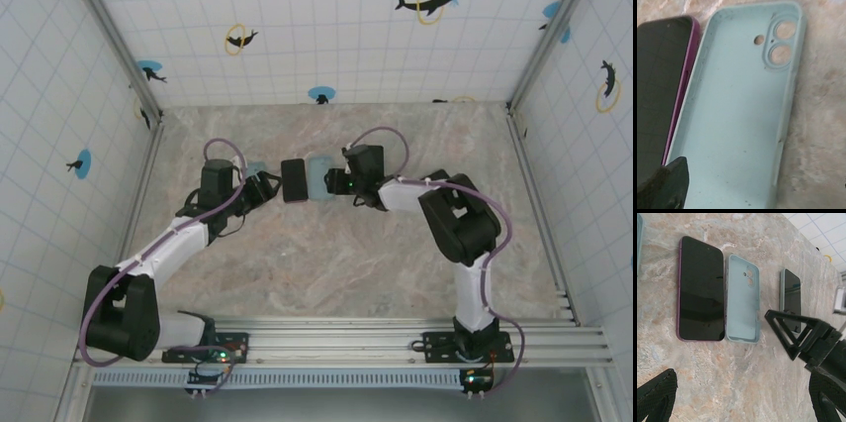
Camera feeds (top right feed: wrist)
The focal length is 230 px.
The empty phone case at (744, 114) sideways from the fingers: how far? 0.015 m left
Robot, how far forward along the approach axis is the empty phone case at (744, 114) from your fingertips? Roughly 0.053 m
